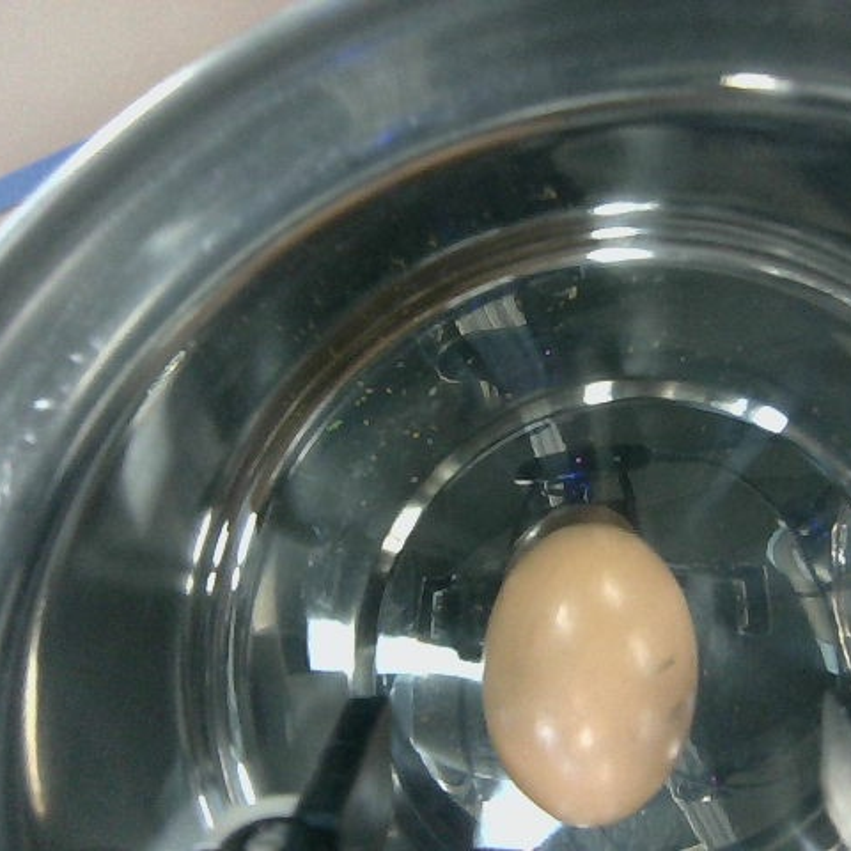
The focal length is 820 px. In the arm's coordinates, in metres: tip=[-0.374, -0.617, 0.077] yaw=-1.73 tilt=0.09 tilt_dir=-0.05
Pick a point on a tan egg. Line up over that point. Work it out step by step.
Tan egg: pixel (591, 674)
Going straight down, the gripper lands at: (601, 722)
Gap right in the picture ~ -0.002 m
Gap up in the picture ~ 0.014 m
Picture right, in the arm's axes = (cos(yaw), sin(yaw)) = (cos(-1.73), sin(-1.73)) = (-0.159, -0.987)
Picture up, in the arm's axes = (-sin(yaw), cos(yaw)) = (0.987, -0.159)
Move = gap right * picture right + gap up * picture up = -0.002 * (-0.159, -0.987) + 0.014 * (0.987, -0.159) = (0.014, 0.000) m
Goal = tip + move = (-0.374, -0.617) + (0.014, 0.000) = (-0.360, -0.617) m
Distance to move = sqrt(0.014**2 + 0.000**2) = 0.014 m
Already lined up (within 0.02 m)? 0.014 < 0.02, so yes
